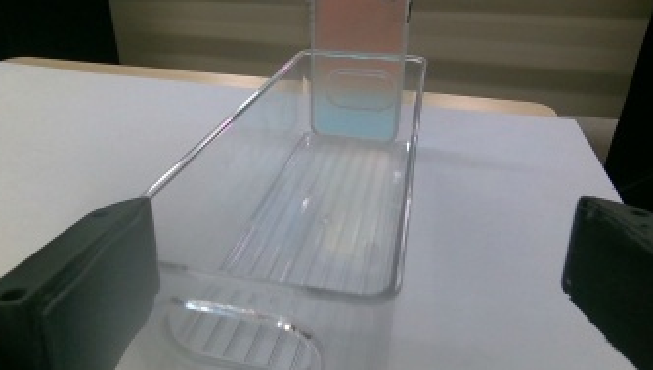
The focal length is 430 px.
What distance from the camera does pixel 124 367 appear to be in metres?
0.180

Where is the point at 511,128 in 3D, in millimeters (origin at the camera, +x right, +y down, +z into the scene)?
(170, -52, 391)

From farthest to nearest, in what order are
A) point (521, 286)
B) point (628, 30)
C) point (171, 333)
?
point (628, 30) → point (521, 286) → point (171, 333)

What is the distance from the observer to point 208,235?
211 millimetres

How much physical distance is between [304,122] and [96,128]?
0.640ft

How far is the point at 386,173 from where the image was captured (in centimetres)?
31.5

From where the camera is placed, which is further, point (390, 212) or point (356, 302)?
point (390, 212)

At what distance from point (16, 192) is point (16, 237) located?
0.190 feet

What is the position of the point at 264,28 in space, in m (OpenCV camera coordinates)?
(-0.220, -0.560, 1.512)

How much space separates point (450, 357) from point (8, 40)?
4.153 feet

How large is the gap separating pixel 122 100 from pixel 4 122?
0.348 feet

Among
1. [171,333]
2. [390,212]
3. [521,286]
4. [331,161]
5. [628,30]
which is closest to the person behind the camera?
[171,333]

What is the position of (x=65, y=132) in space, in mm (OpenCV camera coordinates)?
(-236, -48, 380)

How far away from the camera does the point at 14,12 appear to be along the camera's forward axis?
1029 millimetres

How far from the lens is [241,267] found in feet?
0.759

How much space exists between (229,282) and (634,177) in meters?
1.398

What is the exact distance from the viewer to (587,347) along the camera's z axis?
0.193 meters

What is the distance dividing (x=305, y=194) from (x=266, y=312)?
166 millimetres

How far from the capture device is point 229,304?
131 mm

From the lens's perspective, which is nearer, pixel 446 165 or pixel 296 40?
pixel 446 165

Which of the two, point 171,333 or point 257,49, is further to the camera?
point 257,49

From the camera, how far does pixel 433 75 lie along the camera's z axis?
151.7 cm

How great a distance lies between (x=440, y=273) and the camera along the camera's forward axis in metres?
0.233
